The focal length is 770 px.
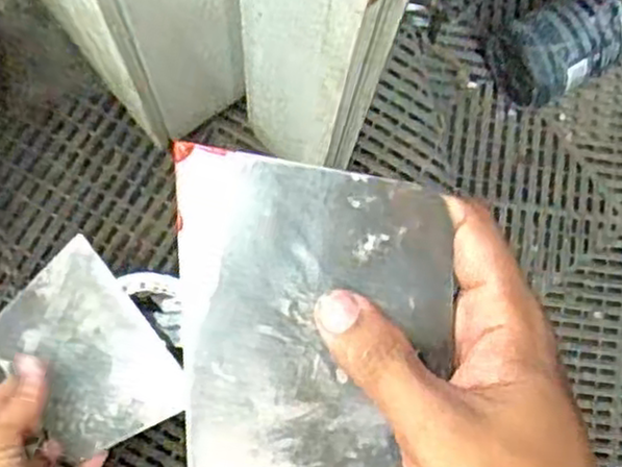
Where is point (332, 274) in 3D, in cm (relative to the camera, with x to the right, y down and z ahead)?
(0.8, 1.5, 28.0)

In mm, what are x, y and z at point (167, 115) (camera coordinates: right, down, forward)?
(-106, -87, 586)

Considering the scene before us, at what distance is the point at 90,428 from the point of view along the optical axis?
547mm

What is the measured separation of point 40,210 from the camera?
27.65 inches

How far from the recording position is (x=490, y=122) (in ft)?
2.424

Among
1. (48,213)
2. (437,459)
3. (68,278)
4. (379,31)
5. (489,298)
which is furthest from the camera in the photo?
(48,213)

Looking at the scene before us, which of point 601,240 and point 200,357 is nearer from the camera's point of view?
point 200,357

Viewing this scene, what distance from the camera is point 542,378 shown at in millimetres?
249

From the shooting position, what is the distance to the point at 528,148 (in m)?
0.734

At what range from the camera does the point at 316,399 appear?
0.285m

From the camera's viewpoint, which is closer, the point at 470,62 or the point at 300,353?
the point at 300,353

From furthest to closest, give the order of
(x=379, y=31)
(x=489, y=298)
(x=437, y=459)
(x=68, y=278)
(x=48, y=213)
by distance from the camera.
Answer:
1. (x=48, y=213)
2. (x=68, y=278)
3. (x=379, y=31)
4. (x=489, y=298)
5. (x=437, y=459)

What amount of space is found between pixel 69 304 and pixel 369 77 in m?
0.305

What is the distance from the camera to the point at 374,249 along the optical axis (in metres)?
0.278

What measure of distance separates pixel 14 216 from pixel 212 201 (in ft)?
1.558

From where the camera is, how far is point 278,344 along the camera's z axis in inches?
11.17

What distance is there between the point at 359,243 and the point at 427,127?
0.455 meters

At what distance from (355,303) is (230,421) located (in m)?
0.067

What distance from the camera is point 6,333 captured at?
0.553m

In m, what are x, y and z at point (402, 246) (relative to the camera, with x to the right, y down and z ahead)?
(0.033, 0.005, 0.277)

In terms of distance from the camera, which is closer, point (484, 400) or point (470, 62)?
point (484, 400)

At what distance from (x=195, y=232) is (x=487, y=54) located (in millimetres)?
541
